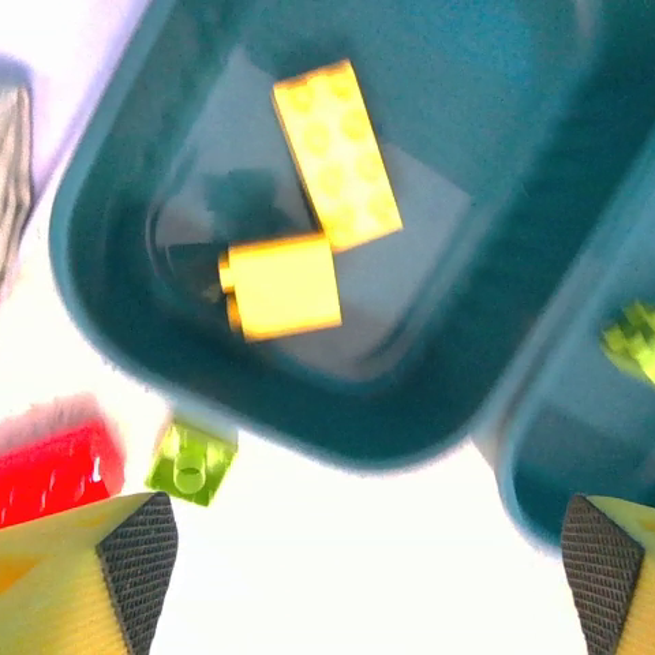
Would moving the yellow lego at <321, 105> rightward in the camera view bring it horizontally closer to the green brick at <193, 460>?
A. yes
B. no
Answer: B
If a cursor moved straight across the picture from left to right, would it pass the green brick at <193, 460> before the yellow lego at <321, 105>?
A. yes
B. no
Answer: A
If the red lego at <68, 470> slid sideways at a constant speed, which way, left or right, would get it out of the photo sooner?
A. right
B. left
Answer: B
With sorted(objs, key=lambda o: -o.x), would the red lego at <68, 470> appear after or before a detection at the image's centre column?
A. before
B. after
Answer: B
